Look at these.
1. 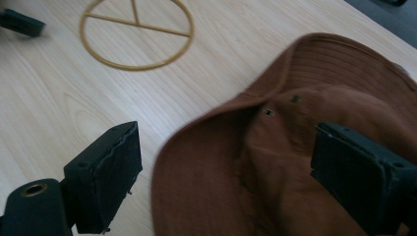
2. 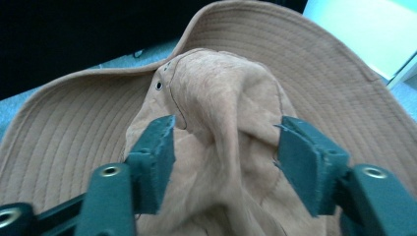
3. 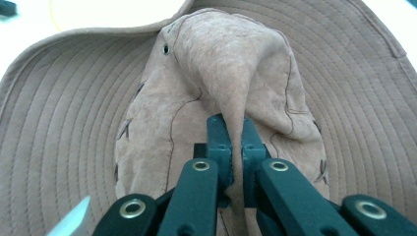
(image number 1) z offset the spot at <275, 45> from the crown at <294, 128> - 6 inches
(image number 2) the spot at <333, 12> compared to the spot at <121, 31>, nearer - the spot at <121, 31>
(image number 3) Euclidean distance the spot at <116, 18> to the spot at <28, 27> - 5 inches
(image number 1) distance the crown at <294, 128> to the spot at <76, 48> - 12 inches
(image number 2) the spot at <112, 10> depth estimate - 37 inches
